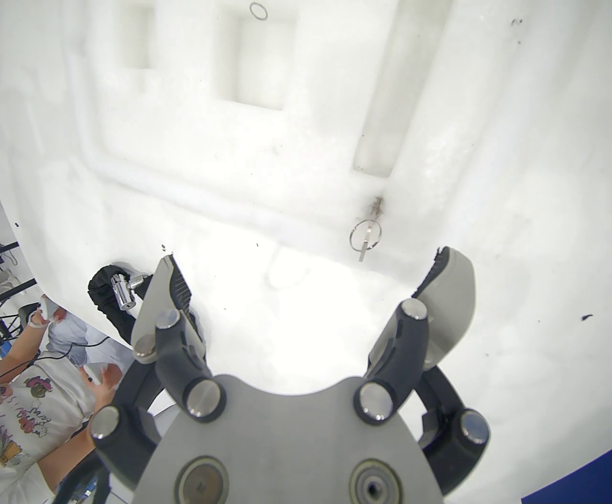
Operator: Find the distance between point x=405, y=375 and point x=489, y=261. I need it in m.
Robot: ~0.139 m
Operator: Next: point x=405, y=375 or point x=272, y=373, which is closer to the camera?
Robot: Closer: point x=405, y=375
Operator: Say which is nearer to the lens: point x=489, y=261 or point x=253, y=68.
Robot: Looks like point x=253, y=68.
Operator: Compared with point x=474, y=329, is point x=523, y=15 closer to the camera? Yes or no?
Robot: yes
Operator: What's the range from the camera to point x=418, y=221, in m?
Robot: 0.128 m.
